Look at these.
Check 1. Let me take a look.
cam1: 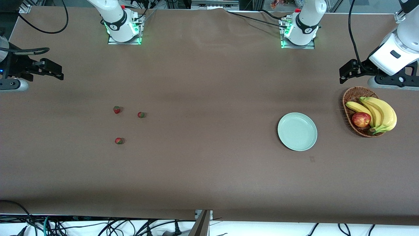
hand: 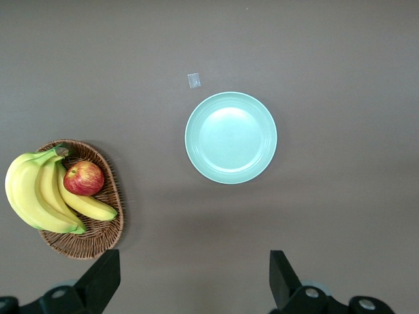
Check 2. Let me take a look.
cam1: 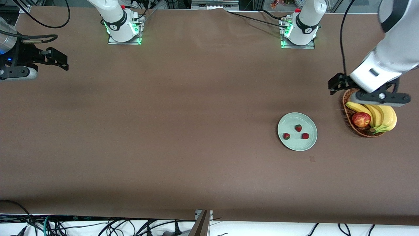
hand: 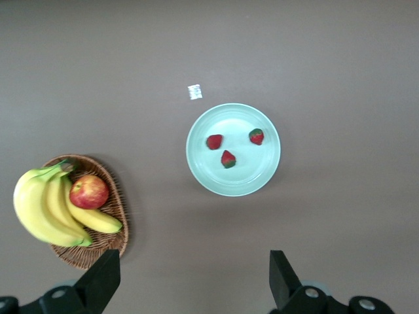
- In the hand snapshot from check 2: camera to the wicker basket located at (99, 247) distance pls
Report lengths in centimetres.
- about 61.7 cm
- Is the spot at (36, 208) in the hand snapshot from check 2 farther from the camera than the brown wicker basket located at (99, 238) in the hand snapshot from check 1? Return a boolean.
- false
